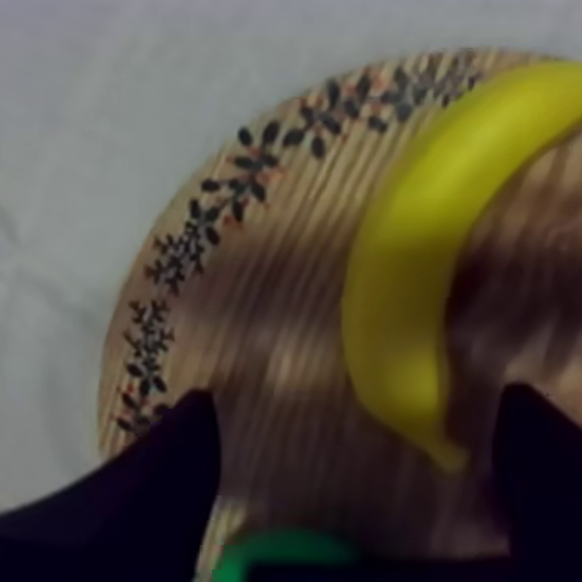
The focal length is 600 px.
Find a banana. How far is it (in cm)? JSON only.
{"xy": [523, 110], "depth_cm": 18.8}
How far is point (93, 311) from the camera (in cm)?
26.2
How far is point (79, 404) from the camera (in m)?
0.27
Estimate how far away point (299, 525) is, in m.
0.24
